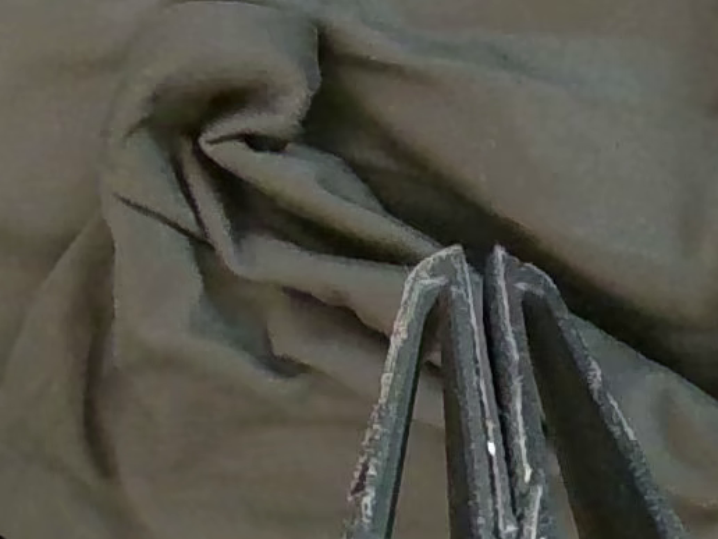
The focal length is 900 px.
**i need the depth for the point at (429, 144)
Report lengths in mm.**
193

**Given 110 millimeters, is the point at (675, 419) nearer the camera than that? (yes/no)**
No

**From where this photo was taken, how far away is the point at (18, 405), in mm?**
233

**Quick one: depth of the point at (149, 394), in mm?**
218

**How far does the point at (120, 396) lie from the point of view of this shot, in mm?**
225

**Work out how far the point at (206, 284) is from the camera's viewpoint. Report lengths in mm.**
204

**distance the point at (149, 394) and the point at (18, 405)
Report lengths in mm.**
40

